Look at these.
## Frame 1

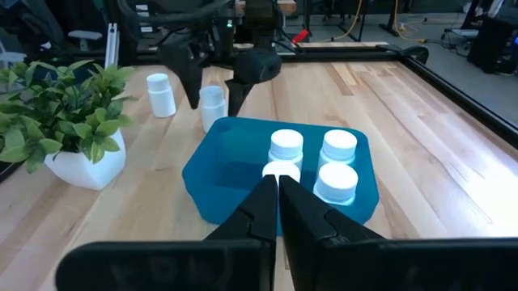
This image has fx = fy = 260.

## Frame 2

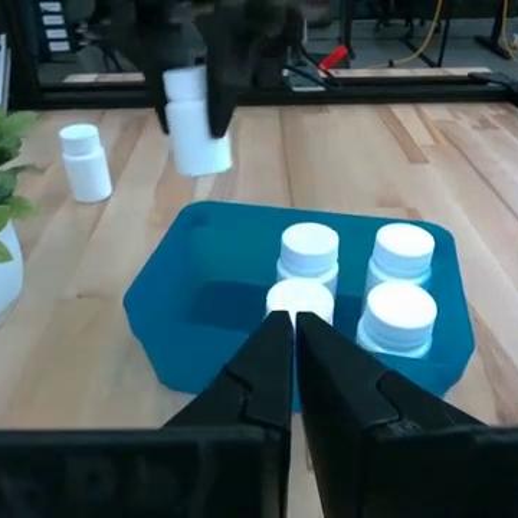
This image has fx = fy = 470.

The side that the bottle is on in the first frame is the left.
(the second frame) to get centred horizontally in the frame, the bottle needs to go left.
